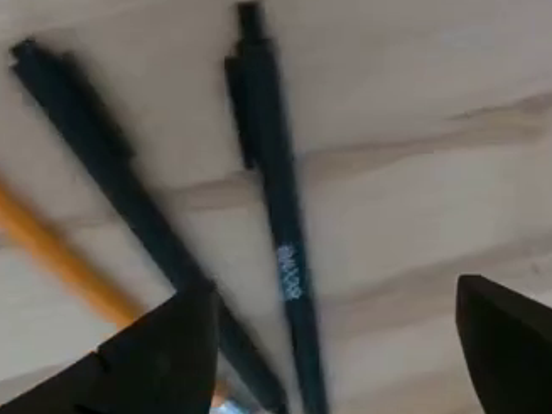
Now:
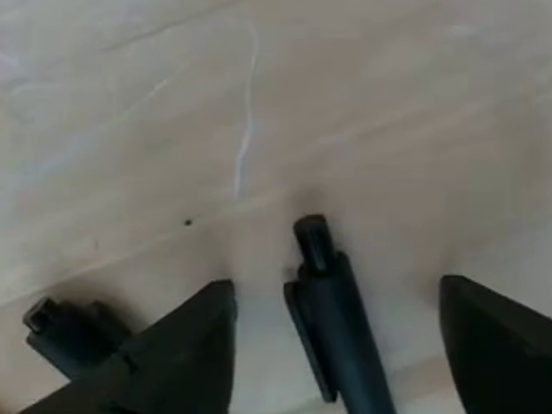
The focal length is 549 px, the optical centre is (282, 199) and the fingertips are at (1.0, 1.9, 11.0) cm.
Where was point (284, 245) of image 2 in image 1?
[227, 22]
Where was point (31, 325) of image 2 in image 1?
[13, 56]
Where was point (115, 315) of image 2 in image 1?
[80, 65]
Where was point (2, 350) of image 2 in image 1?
out of view
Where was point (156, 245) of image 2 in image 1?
[121, 10]
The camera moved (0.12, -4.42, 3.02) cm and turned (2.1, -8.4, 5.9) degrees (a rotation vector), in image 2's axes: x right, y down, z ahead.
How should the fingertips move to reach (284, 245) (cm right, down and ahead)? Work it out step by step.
Same point in image 1: (227, 22)
Lens distortion: small
Corrected for the turn = (227, 22) rotated by (-2.1, 8.4, -5.9) degrees = (291, 47)
Parallax in y = 47 - 245 = -198 px
Pixels from centre = 47 - 199 = -152 px
Depth = (focal length × move down - pixels from centre × move ahead) / parallax = (549 × (-4.42) - (-152) × 3.02) / (-198) = (-2426.58 - (-459.04)) / (-198) = -1967.54 / (-198) = 9.9 cm
Right of the camera = (x - centre x) × depth / focal length = (284 - 282) × 9.9 / 549 = 0.0 cm
Down from the camera = (y - centre y) × depth / focal length = (245 - 199) × 9.9 / 549 = 0.8 cm
From the fingertips = (right, down, depth) - fingertips = (0.0, 0.8, 9.9) - (1.0, 1.9, 11.0) = (-1.0, -1.1, -1.1) cm
If I closed now, would that point be between the fingertips? maybe
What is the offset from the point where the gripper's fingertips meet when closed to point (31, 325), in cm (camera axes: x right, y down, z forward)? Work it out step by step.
Same point in image 1: (13, 56)
Lens distortion: small
Corrected for the turn = (13, 56) rotated by (-2.1, 8.4, -5.9) degrees = (97, 107)
Parallax in y = 107 - 325 = -218 px
Pixels from centre = 107 - 199 = -92 px
Depth = (focal length × move down - pixels from centre × move ahead) / parallax = (549 × (-4.42) - (-92) × 3.02) / (-218) = (-2426.58 - (-277.84)) / (-218) = -2148.74 / (-218) = 9.9 cm
Right of the camera = (x - centre x) × depth / focal length = (31 - 282) × 9.9 / 549 = -4.5 cm
Down from the camera = (y - centre y) × depth / focal length = (325 - 199) × 9.9 / 549 = 2.3 cm
From the fingertips = (right, down, depth) - fingertips = (-4.5, 2.3, 9.9) - (1.0, 1.9, 11.0) = (-5.5, 0.4, -1.1) cm
If I closed now, would that point be between the fingertips? no
